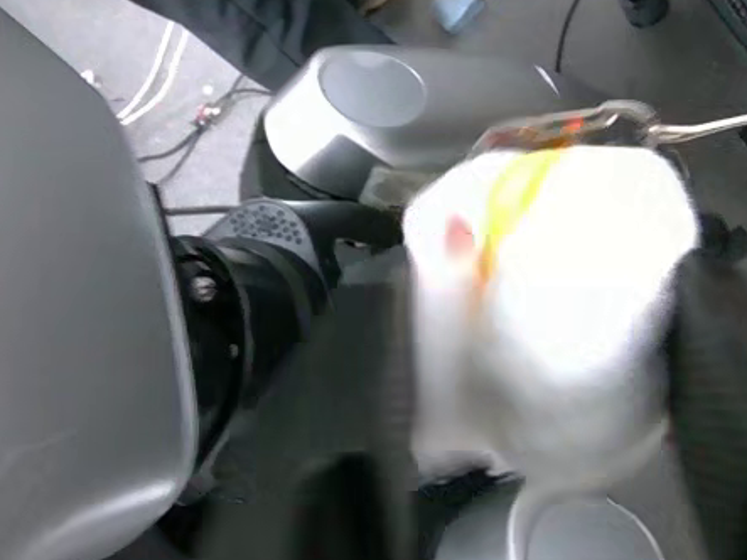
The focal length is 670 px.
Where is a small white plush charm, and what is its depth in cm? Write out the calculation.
Position in the image: (545, 253)
Edges: (551, 150), (551, 484)
Size in the image = 484 - 150 = 334 px
Actual size ≈ 4.5 cm
Depth = focal length * actual size / size in the image = 670 * 4.5 / 334 = 9.0 cm
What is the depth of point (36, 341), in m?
0.114
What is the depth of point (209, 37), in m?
0.863
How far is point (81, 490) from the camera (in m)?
0.113
